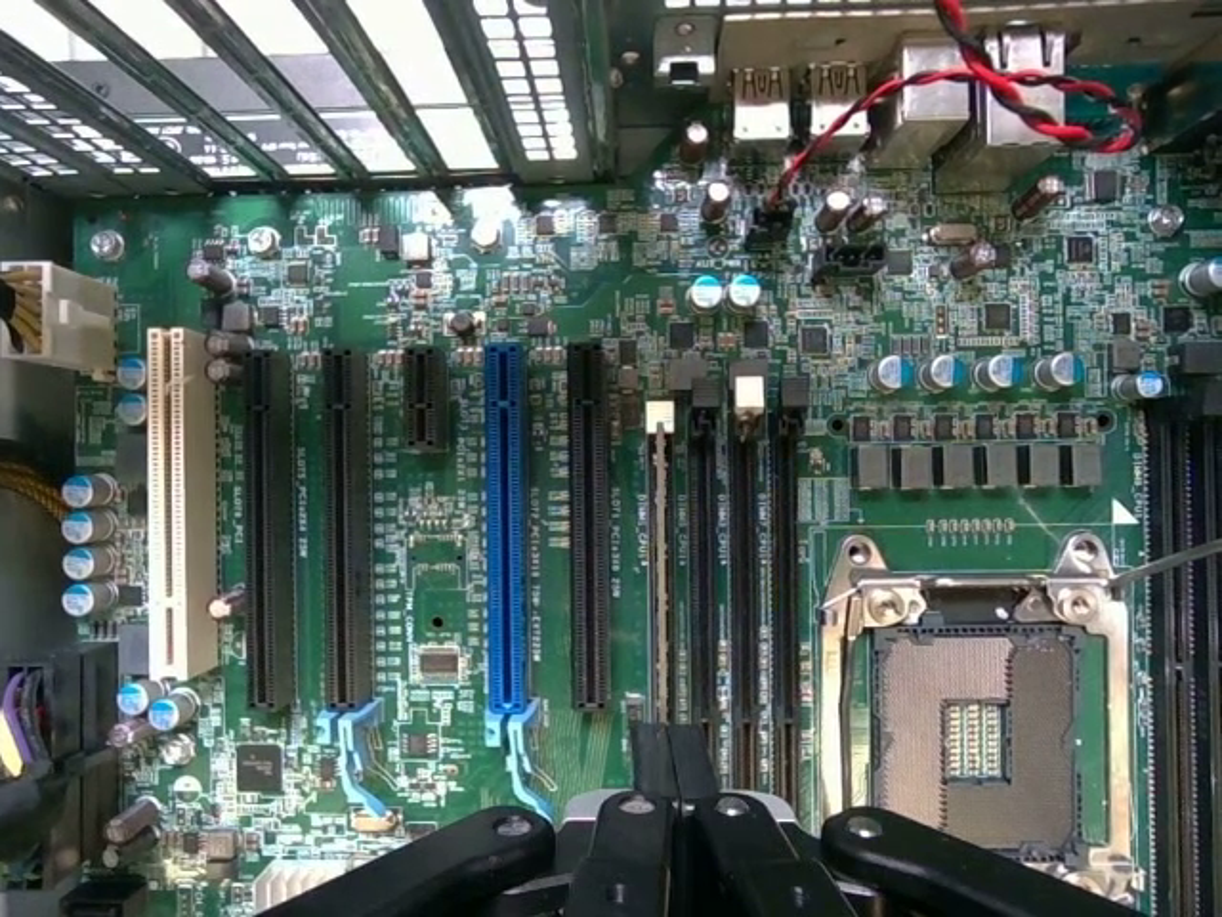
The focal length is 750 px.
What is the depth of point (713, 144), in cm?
19.1
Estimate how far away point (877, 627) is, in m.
0.185
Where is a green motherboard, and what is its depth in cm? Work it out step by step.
Pixel: (739, 495)
Opposite edges: (217, 539), (1143, 529)
Span in pixels = √((1143 − 217)² + (539 − 529)²) = 926 px
Actual span ≈ 23.6 cm
Depth = focal length × actual span / span in pixels = 750 × 23.6 / 926 = 19.1 cm
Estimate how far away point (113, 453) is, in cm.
19.5
